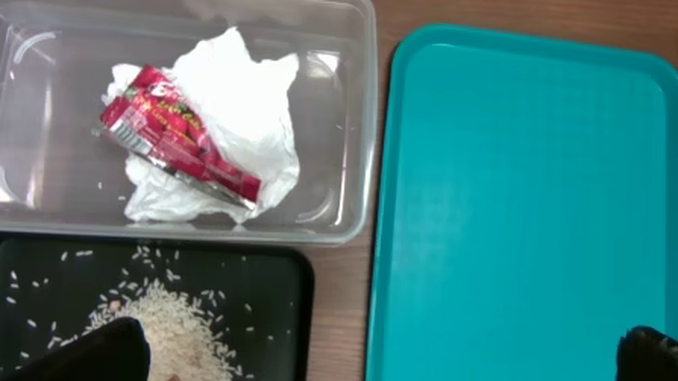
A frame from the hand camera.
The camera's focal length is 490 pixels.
**Question:** sideways offset the black tray located at (264, 275) vs gripper
[A] 10.3cm to the right
[B] 10.3cm to the left
**Answer:** B

**Question:** If the hand keeps moving straight where it points, how far until the fingertips are level with the red wrapper located at (149, 122)?
[A] 18.2cm
[B] 28.5cm
[C] 11.6cm
[D] 7.4cm
**Answer:** B

**Question:** How far laterally do the gripper fingers have to travel to be aligned with the red wrapper located at (149, 122)?
[A] 18.1cm to the left
[B] 18.1cm to the right
**Answer:** A

**Question:** The black tray located at (264, 275) — how far ahead of the fingertips along the approach axis?
[A] 17.5cm
[B] 27.0cm
[C] 41.5cm
**Answer:** B

